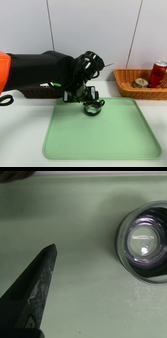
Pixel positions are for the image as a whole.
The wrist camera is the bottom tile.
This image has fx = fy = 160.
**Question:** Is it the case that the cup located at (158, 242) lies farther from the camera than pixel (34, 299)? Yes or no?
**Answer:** Yes

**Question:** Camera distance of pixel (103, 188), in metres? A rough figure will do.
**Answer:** 0.18 m

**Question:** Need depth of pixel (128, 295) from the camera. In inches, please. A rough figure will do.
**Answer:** 8 in

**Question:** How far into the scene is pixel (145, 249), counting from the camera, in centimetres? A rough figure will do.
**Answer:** 19 cm

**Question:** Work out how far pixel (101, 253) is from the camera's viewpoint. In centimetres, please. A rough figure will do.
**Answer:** 19 cm

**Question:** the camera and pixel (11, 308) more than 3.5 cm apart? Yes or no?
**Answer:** Yes

